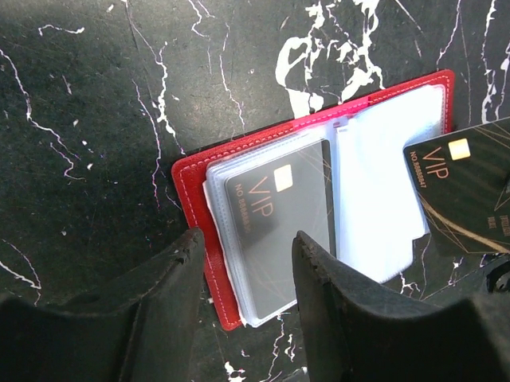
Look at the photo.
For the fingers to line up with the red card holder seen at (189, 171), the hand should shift 23 mm left.
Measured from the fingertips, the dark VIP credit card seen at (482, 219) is 139 mm away.
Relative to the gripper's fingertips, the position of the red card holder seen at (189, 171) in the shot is higher.
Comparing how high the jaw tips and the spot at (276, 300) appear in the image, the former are higher.
